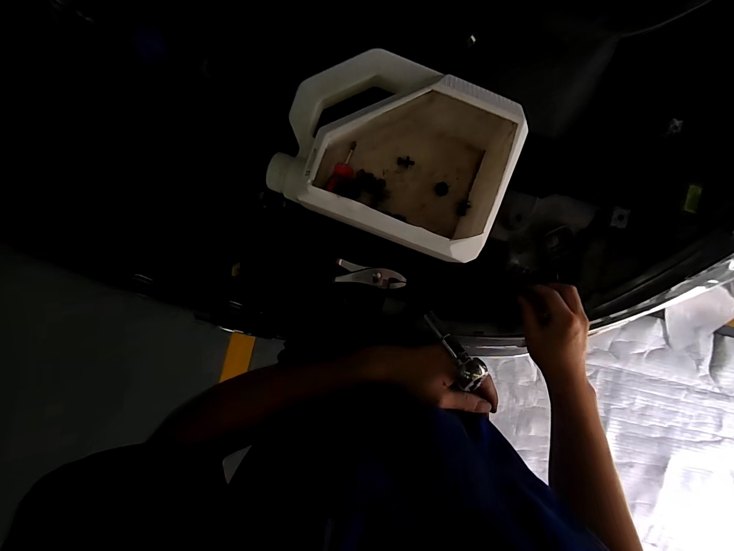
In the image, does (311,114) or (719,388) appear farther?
(719,388)

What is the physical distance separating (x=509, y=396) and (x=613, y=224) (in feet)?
3.787

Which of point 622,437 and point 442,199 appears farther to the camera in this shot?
point 622,437

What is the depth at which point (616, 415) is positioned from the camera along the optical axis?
57.51 inches

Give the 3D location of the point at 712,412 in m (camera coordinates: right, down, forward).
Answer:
(1.599, 0.633, 1.467)

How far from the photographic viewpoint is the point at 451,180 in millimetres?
466

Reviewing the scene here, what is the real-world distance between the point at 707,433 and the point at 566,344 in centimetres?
183.8

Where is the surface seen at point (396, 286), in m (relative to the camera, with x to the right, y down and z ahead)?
(0.045, 0.017, 0.482)

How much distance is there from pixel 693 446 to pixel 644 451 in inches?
9.93

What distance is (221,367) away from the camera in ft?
4.132

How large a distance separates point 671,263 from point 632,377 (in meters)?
1.316

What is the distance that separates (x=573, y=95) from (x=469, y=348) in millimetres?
426

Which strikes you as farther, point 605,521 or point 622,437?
point 622,437

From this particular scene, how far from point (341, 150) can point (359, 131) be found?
0.036 metres

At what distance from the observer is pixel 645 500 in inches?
59.64

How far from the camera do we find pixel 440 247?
0.373 metres

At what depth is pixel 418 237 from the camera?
0.372m

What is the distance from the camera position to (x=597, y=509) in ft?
1.221

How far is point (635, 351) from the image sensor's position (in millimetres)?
1404

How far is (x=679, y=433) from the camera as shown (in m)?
1.487

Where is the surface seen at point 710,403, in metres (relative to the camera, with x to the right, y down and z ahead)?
(1.577, 0.588, 1.457)
